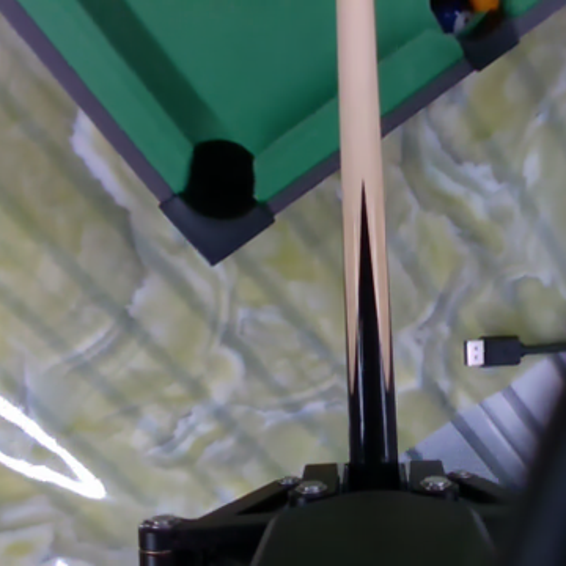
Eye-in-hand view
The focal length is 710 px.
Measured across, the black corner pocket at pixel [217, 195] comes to 3 centimeters.
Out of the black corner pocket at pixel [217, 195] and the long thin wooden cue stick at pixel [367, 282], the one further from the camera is the black corner pocket.
